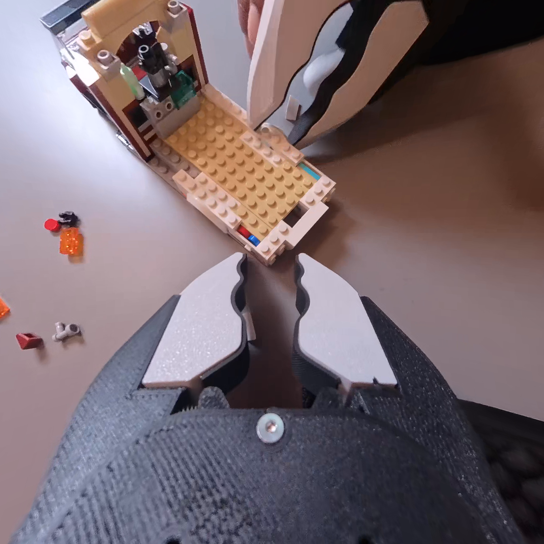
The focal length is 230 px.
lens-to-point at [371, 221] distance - 156 mm.
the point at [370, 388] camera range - 62 mm.
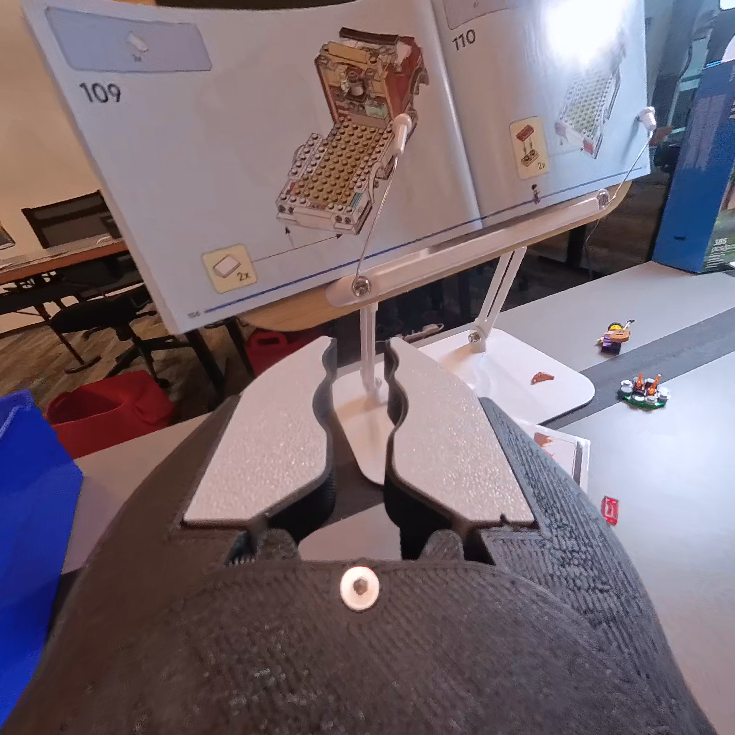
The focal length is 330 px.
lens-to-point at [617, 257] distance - 2242 mm.
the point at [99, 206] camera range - 1926 mm.
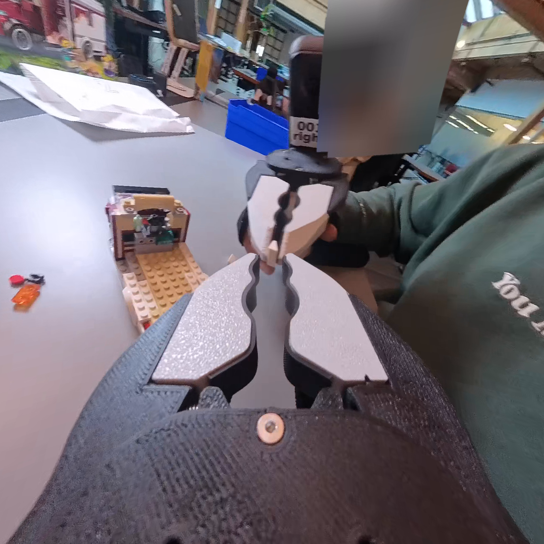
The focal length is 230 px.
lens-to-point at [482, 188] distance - 265 mm.
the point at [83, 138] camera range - 352 mm.
